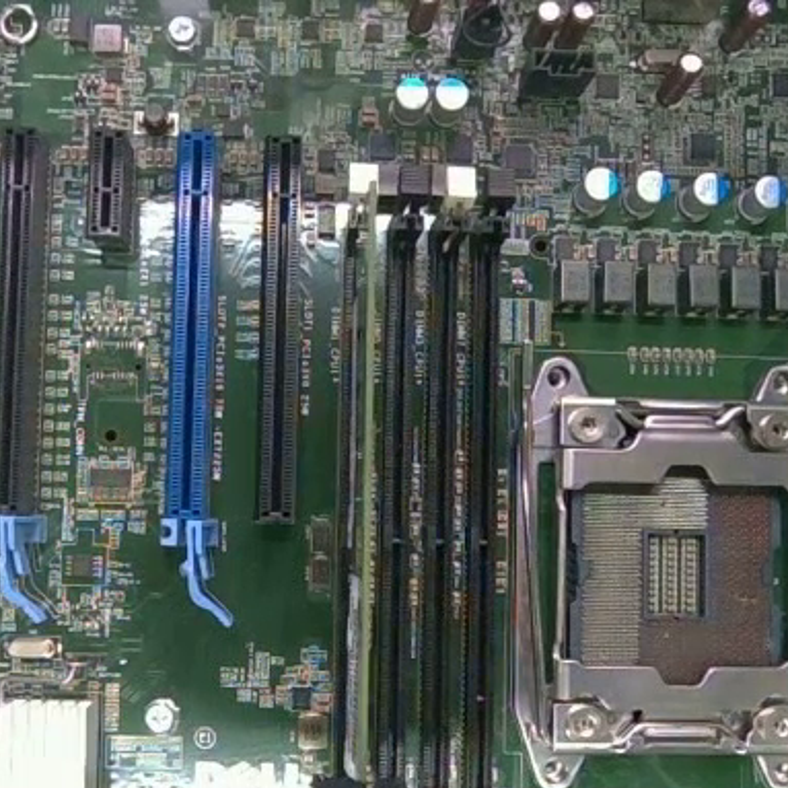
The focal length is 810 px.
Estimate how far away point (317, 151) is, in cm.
19.9
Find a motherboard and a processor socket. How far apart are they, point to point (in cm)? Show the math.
Motherboard: pixel (217, 406), depth ≈ 19.6 cm
Processor socket: pixel (692, 616), depth ≈ 19.4 cm
Gap across the image ≈ 12.5 cm
Depth gap = 19.6 - 19.4 = 0.2 cm
Distance = √(gap across the image² + depth gap²) = √(12.5² + 0.2²) = 12.5 cm
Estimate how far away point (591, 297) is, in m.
0.198
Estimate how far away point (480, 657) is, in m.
0.193
